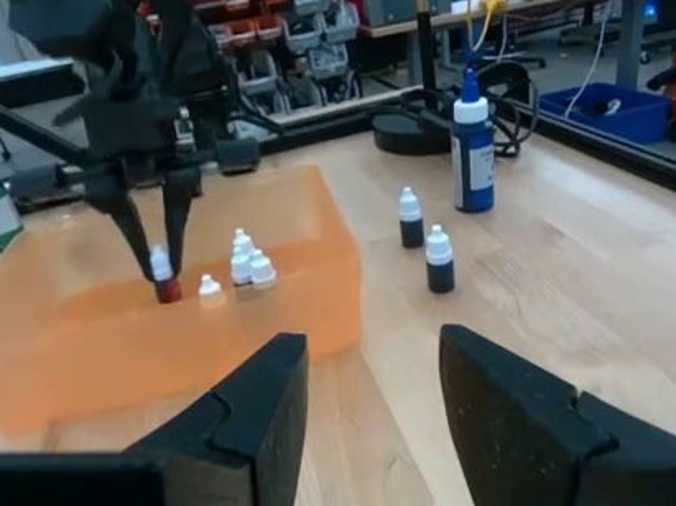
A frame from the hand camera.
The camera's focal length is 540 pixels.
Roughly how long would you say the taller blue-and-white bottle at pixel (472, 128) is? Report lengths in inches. approx. 4.6 in
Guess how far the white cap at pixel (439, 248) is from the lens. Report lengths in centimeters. approx. 35.7 cm
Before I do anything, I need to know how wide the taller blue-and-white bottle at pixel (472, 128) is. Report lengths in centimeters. approx. 3.3 cm
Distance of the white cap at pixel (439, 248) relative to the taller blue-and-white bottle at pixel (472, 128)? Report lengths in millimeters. approx. 128 mm
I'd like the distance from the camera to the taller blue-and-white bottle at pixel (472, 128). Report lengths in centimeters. approx. 42.8 cm
